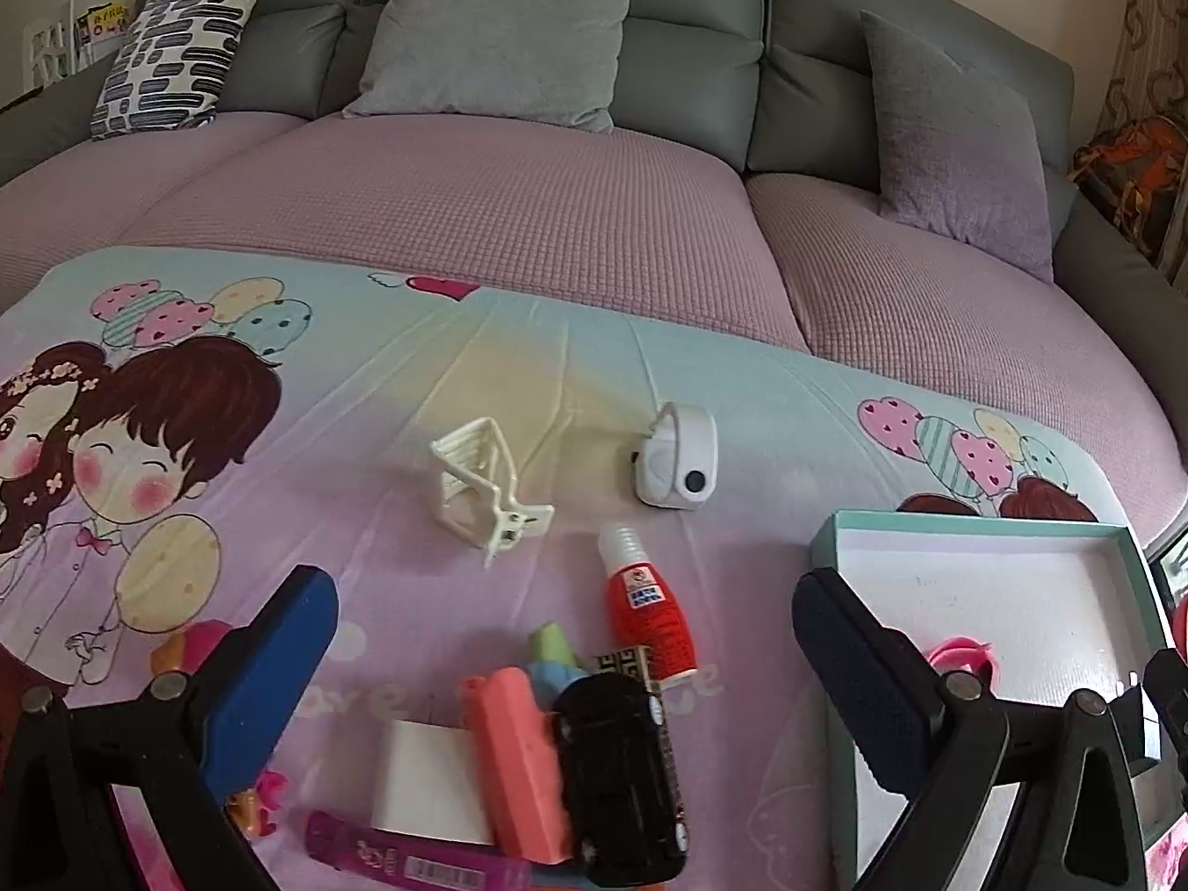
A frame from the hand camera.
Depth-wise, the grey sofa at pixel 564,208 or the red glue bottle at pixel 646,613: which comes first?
the red glue bottle

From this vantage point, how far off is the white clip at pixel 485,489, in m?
about 0.202 m

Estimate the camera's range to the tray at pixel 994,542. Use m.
about 0.234 m

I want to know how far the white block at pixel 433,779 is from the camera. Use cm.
about 14.5 cm

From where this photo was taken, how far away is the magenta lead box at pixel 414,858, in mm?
about 125 mm

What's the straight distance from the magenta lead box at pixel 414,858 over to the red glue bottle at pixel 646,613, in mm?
about 130 mm

